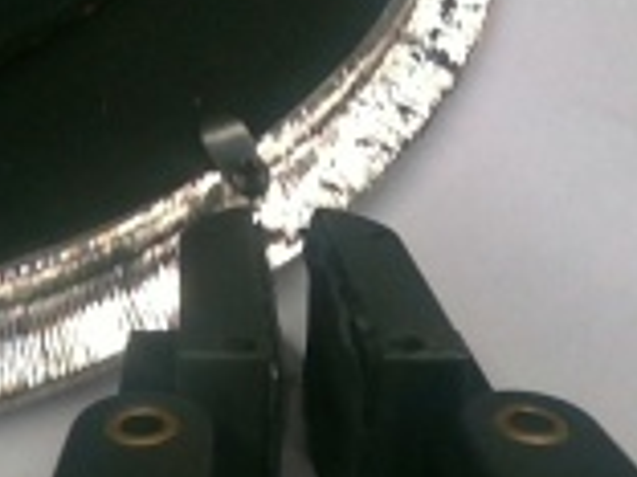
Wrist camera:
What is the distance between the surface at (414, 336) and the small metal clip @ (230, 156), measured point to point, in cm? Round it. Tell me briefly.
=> Best guess: 3 cm.
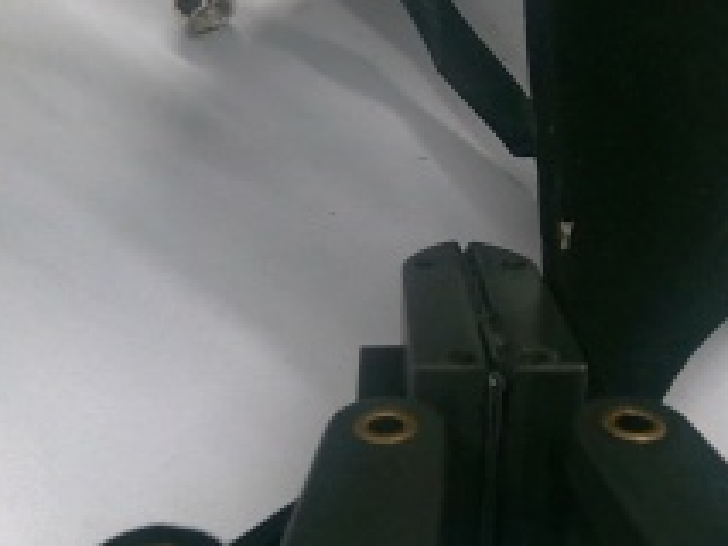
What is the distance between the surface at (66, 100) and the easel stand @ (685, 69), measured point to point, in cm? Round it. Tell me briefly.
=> Best guess: 12 cm.
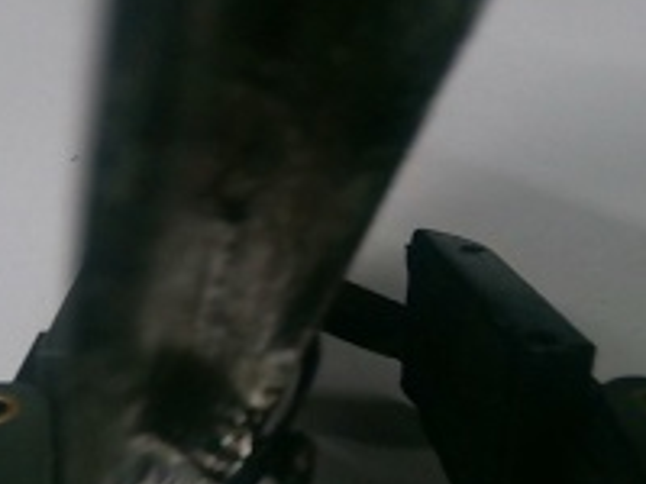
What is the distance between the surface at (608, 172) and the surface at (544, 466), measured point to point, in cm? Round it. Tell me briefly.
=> Best guess: 11 cm.
